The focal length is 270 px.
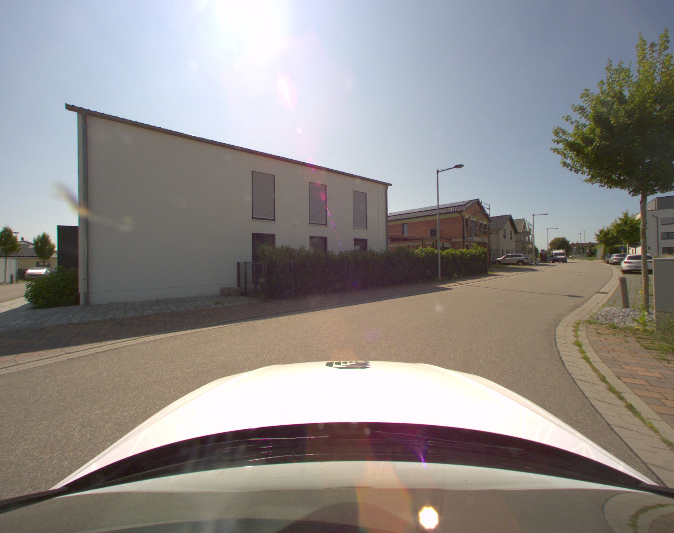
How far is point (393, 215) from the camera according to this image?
117 feet

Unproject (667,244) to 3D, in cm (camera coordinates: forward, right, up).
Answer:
(5038, 6414, 429)

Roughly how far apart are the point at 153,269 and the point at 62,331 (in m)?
4.27

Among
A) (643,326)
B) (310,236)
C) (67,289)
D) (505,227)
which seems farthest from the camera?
(505,227)

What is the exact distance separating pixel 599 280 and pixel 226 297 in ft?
65.4

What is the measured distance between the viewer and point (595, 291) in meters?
11.0

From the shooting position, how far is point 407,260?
1402cm

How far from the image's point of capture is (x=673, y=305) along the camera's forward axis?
449 cm

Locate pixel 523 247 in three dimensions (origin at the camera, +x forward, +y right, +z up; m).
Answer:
(50.82, 36.00, 3.74)

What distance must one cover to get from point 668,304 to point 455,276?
12691 mm

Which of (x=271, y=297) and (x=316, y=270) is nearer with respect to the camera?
(x=271, y=297)

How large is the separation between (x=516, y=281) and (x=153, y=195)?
18.0 meters

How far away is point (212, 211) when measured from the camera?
424 inches

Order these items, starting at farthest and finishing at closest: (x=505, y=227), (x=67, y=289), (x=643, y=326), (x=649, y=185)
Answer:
(x=505, y=227), (x=67, y=289), (x=649, y=185), (x=643, y=326)

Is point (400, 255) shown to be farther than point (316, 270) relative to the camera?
Yes

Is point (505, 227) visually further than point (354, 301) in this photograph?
Yes

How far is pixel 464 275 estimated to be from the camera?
1884 cm

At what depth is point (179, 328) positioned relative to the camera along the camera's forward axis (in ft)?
19.4

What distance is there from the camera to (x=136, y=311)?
7.59 metres

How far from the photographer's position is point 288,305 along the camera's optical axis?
27.6ft

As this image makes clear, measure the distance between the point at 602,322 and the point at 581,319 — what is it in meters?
0.39

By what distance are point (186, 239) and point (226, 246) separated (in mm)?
1411

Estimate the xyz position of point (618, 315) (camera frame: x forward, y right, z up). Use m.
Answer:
(6.06, 6.50, -1.12)
